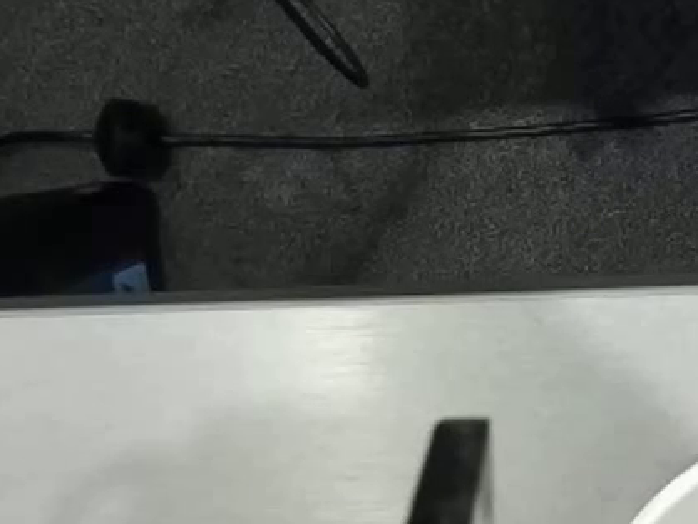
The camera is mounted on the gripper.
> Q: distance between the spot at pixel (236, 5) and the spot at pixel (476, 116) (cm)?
26.9 cm
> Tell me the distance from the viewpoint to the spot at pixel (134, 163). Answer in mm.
1329 mm
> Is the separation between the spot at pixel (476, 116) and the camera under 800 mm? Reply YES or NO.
NO
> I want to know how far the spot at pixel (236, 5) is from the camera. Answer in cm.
129.5 cm
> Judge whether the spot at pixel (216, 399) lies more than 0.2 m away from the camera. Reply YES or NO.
YES
